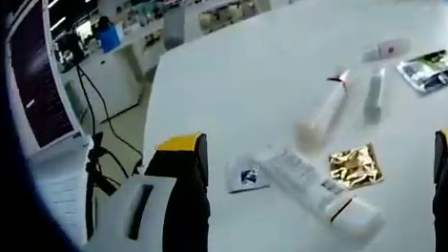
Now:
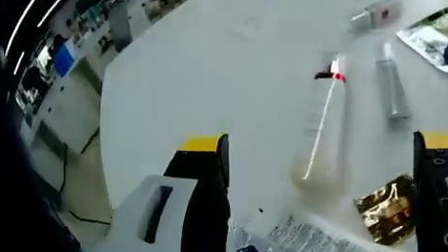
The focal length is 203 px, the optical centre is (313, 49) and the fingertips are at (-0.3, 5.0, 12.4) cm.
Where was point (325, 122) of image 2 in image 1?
[326, 107]
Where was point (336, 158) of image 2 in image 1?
[325, 129]
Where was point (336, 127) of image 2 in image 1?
[332, 112]
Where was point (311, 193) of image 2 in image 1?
[303, 142]
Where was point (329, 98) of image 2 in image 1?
[330, 92]
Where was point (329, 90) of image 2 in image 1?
[335, 89]
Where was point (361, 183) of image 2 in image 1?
[337, 145]
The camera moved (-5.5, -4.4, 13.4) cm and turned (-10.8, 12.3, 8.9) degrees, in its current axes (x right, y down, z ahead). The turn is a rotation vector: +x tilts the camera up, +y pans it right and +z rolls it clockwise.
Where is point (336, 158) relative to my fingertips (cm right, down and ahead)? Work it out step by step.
Match in image 1: (325, 129)
Lens distortion: too large to triangulate
Depth by eye ≈ 16.6 cm
Right of the camera ≈ 2.0 cm
Down from the camera ≈ 10.1 cm
From the fingertips = (right, down, depth) - fingertips = (2.0, 10.1, 16.6) - (-0.3, 5.0, 12.4) = (2.3, 5.1, 4.2) cm
Would closing now pinch that exact spot? no
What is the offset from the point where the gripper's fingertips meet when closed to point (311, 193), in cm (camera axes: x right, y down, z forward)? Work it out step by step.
Match in image 1: (303, 142)
Lens distortion: too large to triangulate
Depth by eye ≈ 16.0 cm
Right of the camera ≈ -0.2 cm
Down from the camera ≈ 13.9 cm
From the fingertips = (right, down, depth) - fingertips = (-0.2, 13.9, 16.0) - (-0.3, 5.0, 12.4) = (0.1, 8.9, 3.6) cm
Would closing now pinch that exact spot? no
